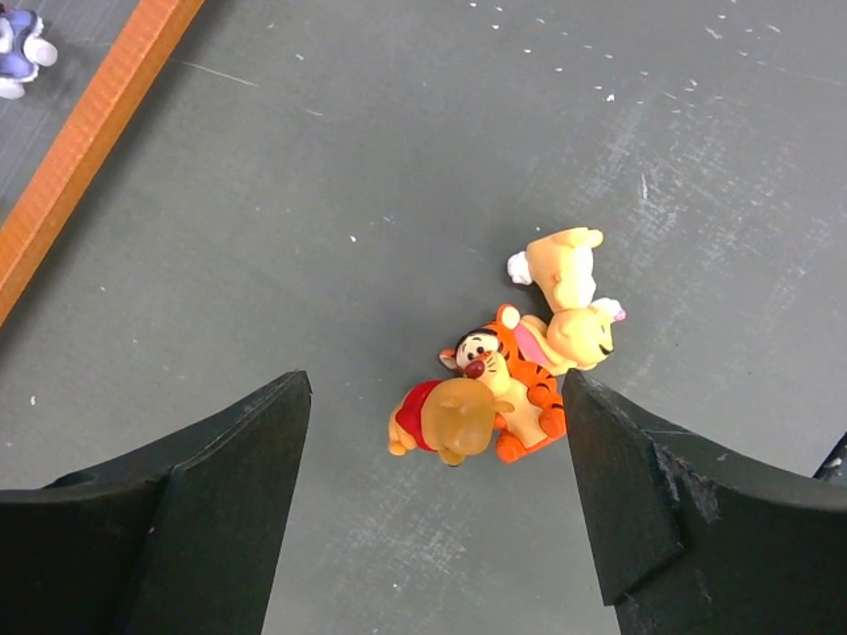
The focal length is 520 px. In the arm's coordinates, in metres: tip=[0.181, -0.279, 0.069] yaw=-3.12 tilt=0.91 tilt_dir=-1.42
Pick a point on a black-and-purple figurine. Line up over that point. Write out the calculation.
Black-and-purple figurine: pixel (24, 52)
Going straight down, the gripper lands at: (442, 379)
Error right in the image ≈ -0.164 m
Error up in the image ≈ 0.126 m
Image right, in the arm's axes = (cos(yaw), sin(yaw)) = (cos(-3.12), sin(-3.12)) = (-1.000, -0.022)
Image up, in the arm's axes = (-sin(yaw), cos(yaw)) = (0.022, -1.000)
Move = error right × image right + error up × image up = -0.164 × (-1.000, -0.022) + 0.126 × (0.022, -1.000) = (0.167, -0.122) m
New position = tip + move = (0.181, -0.279) + (0.167, -0.122) = (0.348, -0.401) m
Length of the move = √(0.167² + (-0.122)²) = 0.207 m
Lined up to begin with (within 0.02 m)? 0.207 ≥ 0.02, so no
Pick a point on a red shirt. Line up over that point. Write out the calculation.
Red shirt: pixel (410, 410)
Going straight down, the gripper lands at: (442, 379)
Error right in the image ≈ -0.012 m
Error up in the image ≈ -0.012 m
Image right, in the arm's axes = (cos(yaw), sin(yaw)) = (cos(-3.12), sin(-3.12)) = (-1.000, -0.022)
Image up, in the arm's axes = (-sin(yaw), cos(yaw)) = (0.022, -1.000)
Move = error right × image right + error up × image up = -0.012 × (-1.000, -0.022) + (-0.012) × (0.022, -1.000) = (0.012, 0.012) m
New position = tip + move = (0.181, -0.279) + (0.012, 0.012) = (0.193, -0.267) m
Length of the move = √(0.012² + 0.012²) = 0.017 m
Lined up to begin with (within 0.02 m)? 0.017 < 0.02, so yes
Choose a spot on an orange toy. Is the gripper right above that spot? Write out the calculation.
Orange toy: pixel (486, 356)
Going straight down, the gripper lands at: (442, 379)
Error right in the image ≈ 0.013 m
Error up in the image ≈ 0.007 m
Image right, in the arm's axes = (cos(yaw), sin(yaw)) = (cos(-3.12), sin(-3.12)) = (-1.000, -0.022)
Image up, in the arm's axes = (-sin(yaw), cos(yaw)) = (0.022, -1.000)
Move = error right × image right + error up × image up = 0.013 × (-1.000, -0.022) + 0.007 × (0.022, -1.000) = (-0.013, -0.007) m
New position = tip + move = (0.181, -0.279) + (-0.013, -0.007) = (0.168, -0.286) m
Length of the move = √((-0.013)² + (-0.007)²) = 0.015 m
Lined up (within 0.02 m)? 0.015 < 0.02, so yes
